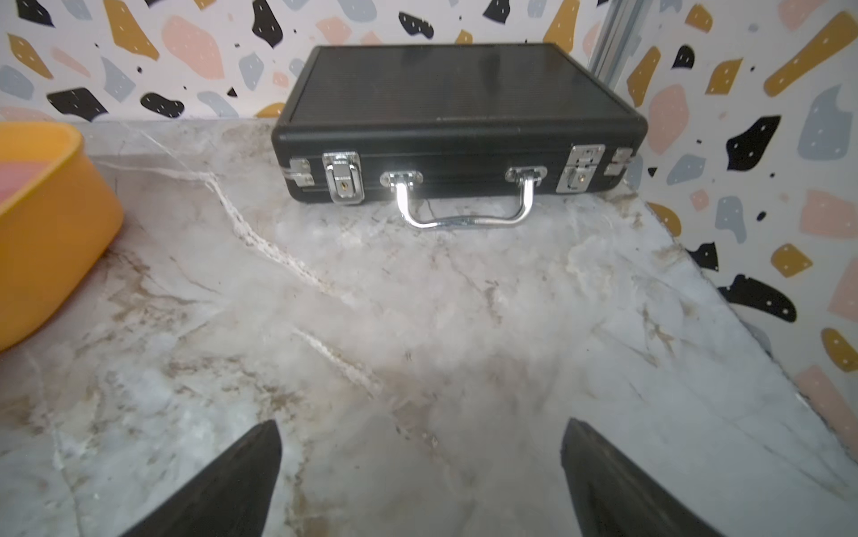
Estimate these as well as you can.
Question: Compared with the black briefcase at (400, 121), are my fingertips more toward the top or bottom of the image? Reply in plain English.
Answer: The fingertips are nearer the bottom of the image than the black briefcase at (400, 121).

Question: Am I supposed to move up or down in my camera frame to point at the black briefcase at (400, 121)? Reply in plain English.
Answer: I'd say up.

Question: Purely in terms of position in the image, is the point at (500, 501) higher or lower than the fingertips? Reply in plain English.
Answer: The point at (500, 501) is lower in the image.

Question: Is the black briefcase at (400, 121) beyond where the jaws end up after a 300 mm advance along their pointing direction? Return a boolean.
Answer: false

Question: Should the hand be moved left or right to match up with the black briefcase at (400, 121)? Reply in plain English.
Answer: Left, judging by the image.

